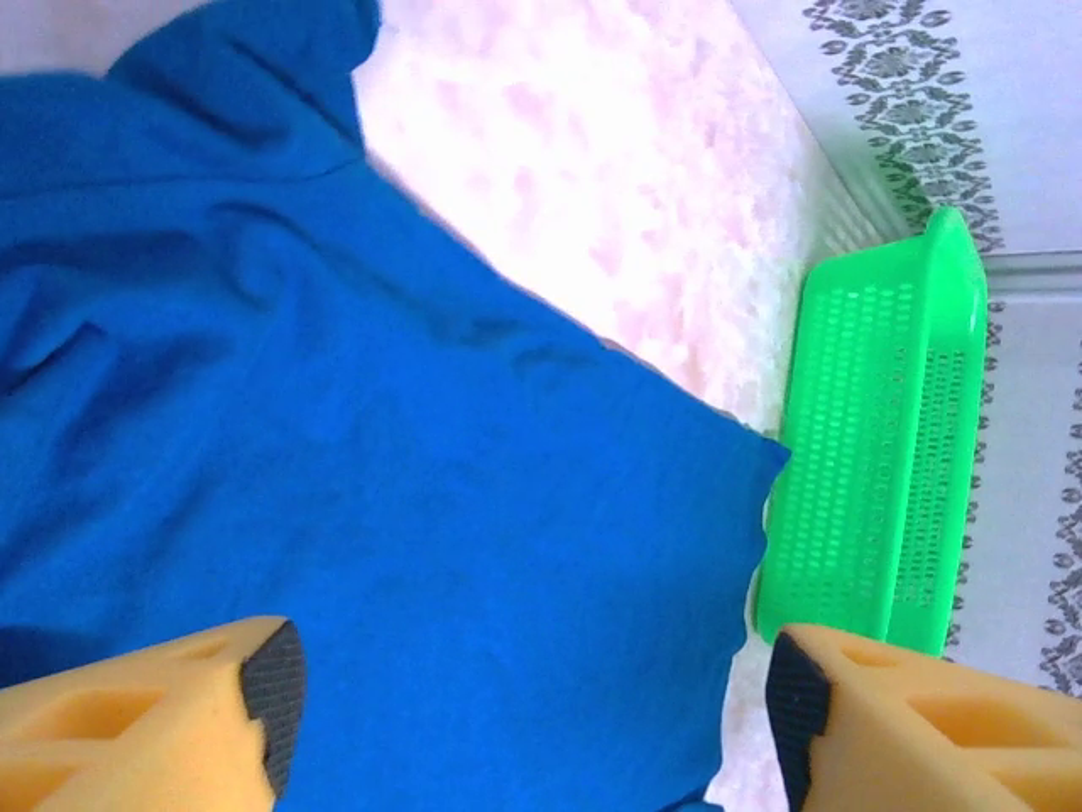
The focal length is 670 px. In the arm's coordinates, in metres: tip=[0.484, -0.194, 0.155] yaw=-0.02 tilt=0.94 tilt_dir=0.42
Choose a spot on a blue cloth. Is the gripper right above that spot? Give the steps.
Blue cloth: at (283, 405)
Spot straight below the gripper: (155, 509)
Offset right in the image ≈ 0.037 m
Offset up in the image ≈ 0.026 m
Image right, in the arm's axes = (cos(yaw), sin(yaw)) = (cos(-0.02), sin(-0.02)) = (1.000, -0.020)
Image up, in the arm's axes = (-sin(yaw), cos(yaw)) = (0.020, 1.000)
Move = offset right × image right + offset up × image up = 0.037 × (1.000, -0.020) + 0.026 × (0.020, 1.000) = (0.038, 0.025) m
New position = tip + move = (0.484, -0.194) + (0.038, 0.025) = (0.522, -0.169) m
Length of the move = √(0.038² + 0.025²) = 0.045 m
Lined up (within 0.02 m)? 0.045 ≥ 0.02, so no
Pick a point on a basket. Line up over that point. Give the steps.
Basket: at (866, 523)
Spot straight below the gripper: (155, 509)
Offset right in the image ≈ 0.417 m
Offset up in the image ≈ -0.077 m
Image right, in the arm's axes = (cos(yaw), sin(yaw)) = (cos(-0.02), sin(-0.02)) = (1.000, -0.020)
Image up, in the arm's axes = (-sin(yaw), cos(yaw)) = (0.020, 1.000)
Move = offset right × image right + offset up × image up = 0.417 × (1.000, -0.020) + (-0.077) × (0.020, 1.000) = (0.415, -0.085) m
New position = tip + move = (0.484, -0.194) + (0.415, -0.085) = (0.899, -0.279) m
Length of the move = √(0.415² + (-0.085)²) = 0.424 m
Lined up before the move (within 0.02 m)? 0.424 ≥ 0.02, so no
